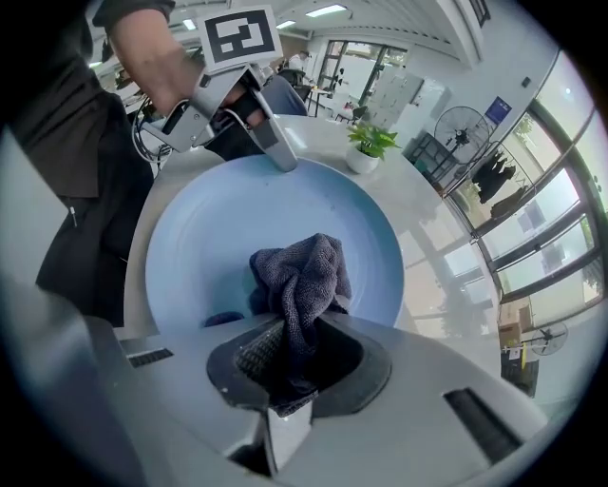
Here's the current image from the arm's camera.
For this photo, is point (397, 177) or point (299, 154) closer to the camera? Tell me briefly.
Point (299, 154), I think.

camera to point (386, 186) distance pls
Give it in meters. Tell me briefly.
0.270 m or so.

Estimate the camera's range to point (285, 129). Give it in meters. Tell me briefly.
Around 0.303 m.

